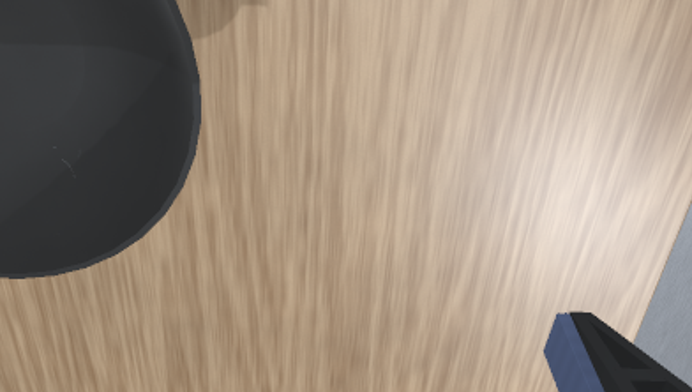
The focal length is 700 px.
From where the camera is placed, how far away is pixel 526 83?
31.6 cm

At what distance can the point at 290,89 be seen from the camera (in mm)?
310

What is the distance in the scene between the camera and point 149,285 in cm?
36.8

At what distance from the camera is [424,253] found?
0.366 m

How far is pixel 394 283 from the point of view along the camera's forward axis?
0.377 meters

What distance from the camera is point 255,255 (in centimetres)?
36.1

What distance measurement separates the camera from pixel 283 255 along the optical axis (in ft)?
1.187

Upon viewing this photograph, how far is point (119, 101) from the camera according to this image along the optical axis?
299 millimetres

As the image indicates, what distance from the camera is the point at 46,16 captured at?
280 millimetres

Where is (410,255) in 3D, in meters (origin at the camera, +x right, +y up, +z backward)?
(0.032, -0.031, -0.366)
